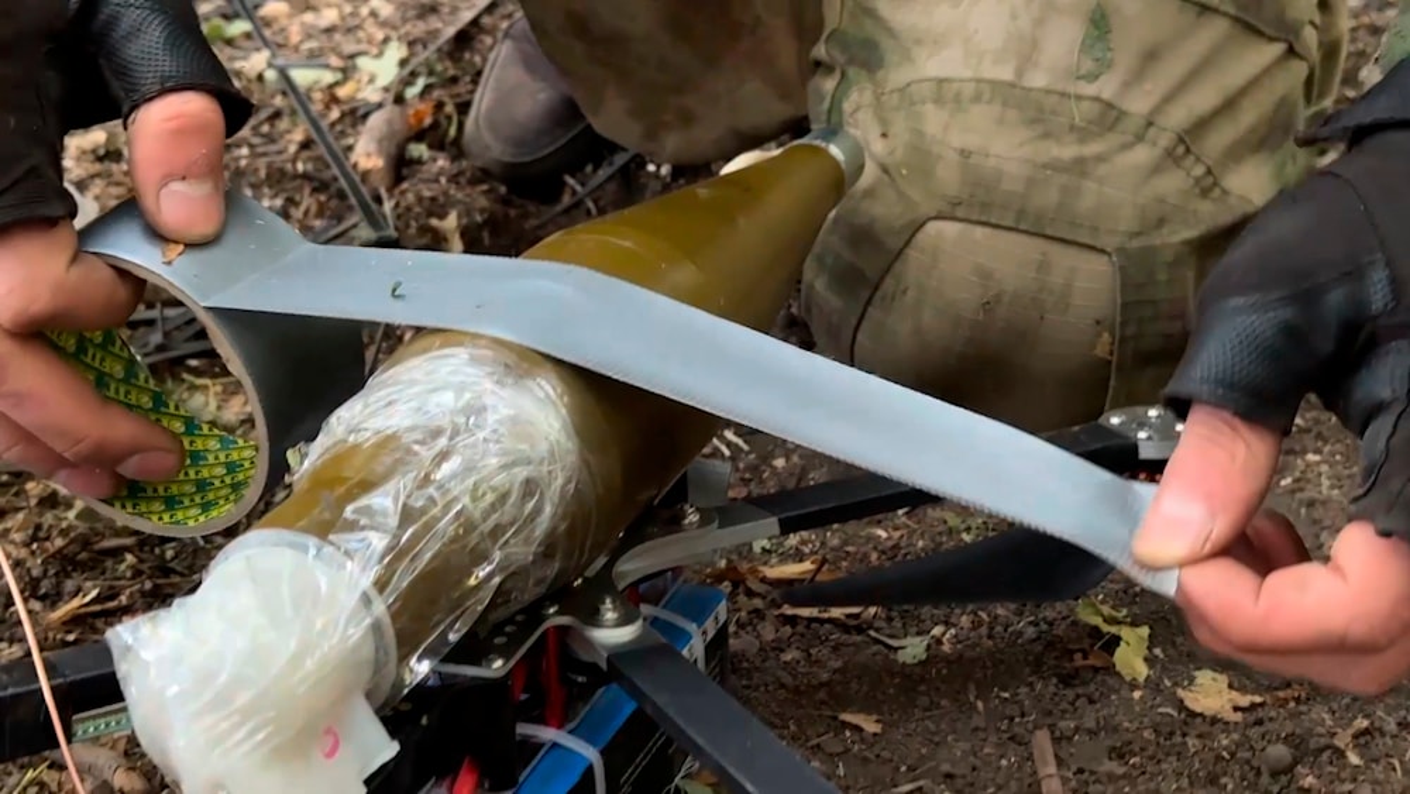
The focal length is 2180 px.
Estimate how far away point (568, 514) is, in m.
0.721
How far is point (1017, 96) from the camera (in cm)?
95.1
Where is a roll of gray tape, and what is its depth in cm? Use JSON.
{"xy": [616, 346], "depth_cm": 72.5}
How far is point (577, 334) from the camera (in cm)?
72.7
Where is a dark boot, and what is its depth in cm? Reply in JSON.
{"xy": [525, 116], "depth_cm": 130.1}
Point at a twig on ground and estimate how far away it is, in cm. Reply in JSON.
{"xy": [585, 189], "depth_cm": 131.9}
